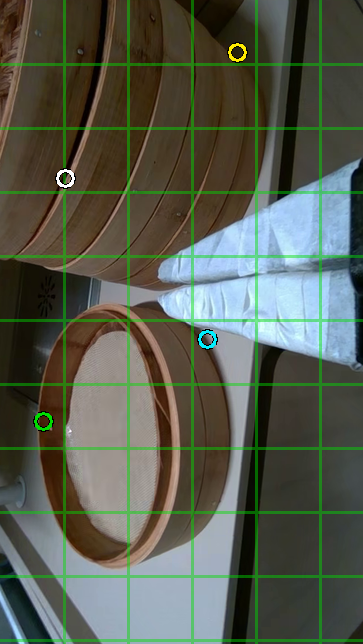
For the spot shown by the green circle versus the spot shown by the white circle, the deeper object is the spot shown by the green circle.
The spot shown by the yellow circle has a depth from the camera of 0.36 metres.
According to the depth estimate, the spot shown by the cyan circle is 0.35 metres from the camera.
